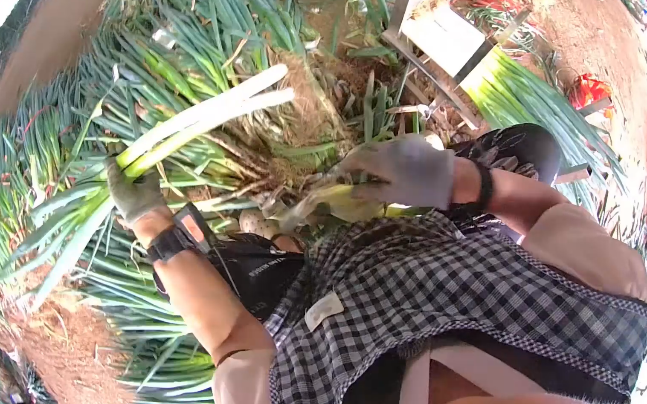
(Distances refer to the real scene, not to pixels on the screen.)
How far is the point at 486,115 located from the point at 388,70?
392 millimetres

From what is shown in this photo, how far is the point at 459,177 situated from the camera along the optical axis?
259mm

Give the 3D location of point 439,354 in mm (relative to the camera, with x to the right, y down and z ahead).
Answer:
(91, 121, 165)

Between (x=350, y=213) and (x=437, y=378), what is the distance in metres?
0.50

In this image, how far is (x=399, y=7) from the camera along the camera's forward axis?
0.53 metres

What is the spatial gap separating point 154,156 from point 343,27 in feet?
2.77

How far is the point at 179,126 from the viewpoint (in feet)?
1.06

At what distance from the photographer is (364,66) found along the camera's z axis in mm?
829

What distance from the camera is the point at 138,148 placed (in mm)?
310

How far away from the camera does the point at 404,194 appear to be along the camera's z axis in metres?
0.29

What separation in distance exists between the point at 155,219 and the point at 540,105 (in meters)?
0.97

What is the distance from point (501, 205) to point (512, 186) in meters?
0.03

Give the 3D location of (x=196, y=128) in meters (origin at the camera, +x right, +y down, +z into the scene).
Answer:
(-0.184, -0.105, 0.337)

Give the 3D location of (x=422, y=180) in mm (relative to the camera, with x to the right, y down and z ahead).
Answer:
(109, -23, 274)

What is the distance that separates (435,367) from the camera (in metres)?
0.16

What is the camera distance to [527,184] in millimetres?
266

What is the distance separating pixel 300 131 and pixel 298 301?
0.50 m

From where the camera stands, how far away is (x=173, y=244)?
1.031ft
